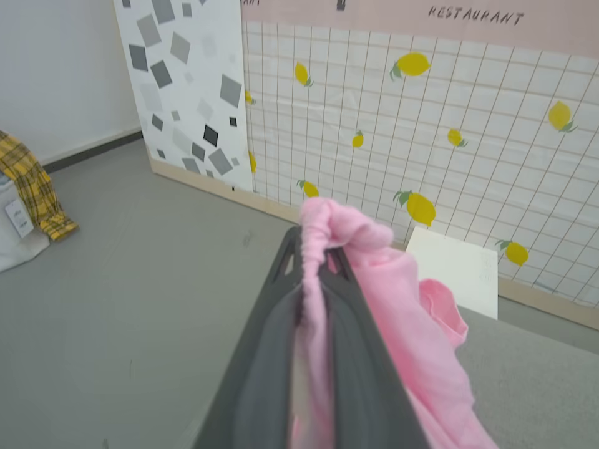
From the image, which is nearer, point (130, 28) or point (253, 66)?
point (253, 66)

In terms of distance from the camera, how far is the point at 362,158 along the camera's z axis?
0.828 meters

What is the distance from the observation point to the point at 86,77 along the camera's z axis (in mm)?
1306

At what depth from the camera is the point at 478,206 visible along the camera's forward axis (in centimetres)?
75.1

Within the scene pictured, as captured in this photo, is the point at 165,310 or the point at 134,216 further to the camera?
the point at 134,216

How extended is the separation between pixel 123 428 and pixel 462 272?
2.602 ft

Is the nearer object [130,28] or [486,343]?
[486,343]

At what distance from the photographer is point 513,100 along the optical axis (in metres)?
0.605

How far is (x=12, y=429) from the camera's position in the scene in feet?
1.863

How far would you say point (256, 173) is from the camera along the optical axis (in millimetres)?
1040

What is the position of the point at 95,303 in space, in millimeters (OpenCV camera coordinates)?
(-546, 211, 804)

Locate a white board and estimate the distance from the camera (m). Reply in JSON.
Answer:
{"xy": [456, 275], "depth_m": 0.721}

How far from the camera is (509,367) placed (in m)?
0.314

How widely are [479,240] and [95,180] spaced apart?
4.861ft

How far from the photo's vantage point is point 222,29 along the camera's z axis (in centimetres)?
80.7

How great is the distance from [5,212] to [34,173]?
15.7 cm

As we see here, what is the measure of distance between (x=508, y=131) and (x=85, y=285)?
114.0cm

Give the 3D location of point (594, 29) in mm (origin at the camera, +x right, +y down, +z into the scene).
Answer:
(518, -342, 492)
